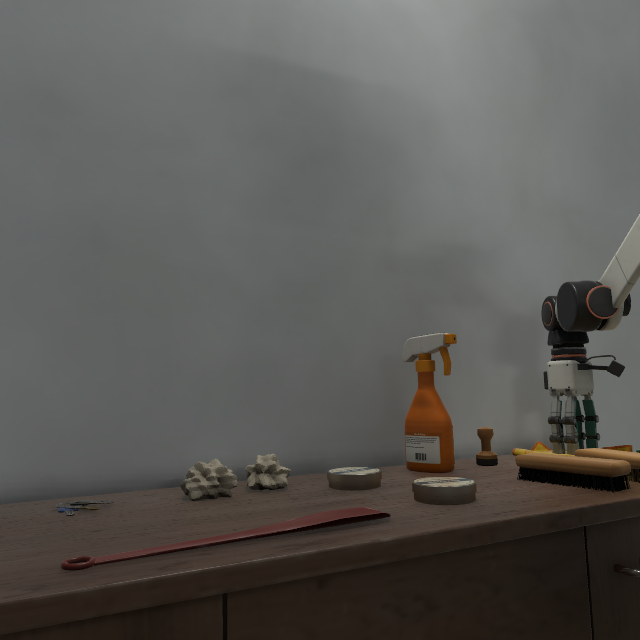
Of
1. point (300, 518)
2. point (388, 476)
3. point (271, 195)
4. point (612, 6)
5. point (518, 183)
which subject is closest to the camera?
point (300, 518)

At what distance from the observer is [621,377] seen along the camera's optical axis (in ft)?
4.467

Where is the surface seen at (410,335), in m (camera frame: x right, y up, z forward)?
(0.171, -0.029, 1.105)

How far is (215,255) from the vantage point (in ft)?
3.116

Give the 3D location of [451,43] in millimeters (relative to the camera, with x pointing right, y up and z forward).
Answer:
(279, 587, 1242)

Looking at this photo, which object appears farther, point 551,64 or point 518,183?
point 551,64

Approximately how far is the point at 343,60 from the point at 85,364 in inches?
28.58

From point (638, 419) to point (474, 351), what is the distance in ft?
1.673

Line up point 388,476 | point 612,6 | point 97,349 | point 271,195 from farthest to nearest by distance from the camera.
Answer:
point 612,6 → point 271,195 → point 388,476 → point 97,349

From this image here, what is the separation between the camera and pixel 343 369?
1032 millimetres

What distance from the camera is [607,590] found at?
2.211 feet

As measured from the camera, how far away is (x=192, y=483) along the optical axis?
2.481ft

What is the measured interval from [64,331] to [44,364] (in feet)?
0.174

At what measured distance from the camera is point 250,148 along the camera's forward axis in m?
1.000

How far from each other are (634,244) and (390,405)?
0.482 m

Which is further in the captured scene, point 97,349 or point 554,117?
point 554,117

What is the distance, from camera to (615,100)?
1.474 meters

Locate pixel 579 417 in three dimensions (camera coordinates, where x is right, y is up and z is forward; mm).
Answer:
(509, -191, 1149)

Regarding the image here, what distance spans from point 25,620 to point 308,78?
37.31 inches

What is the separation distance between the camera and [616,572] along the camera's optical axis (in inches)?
26.92

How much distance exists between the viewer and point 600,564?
2.210 ft

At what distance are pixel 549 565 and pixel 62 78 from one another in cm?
92.4

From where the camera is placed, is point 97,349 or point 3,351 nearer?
point 3,351
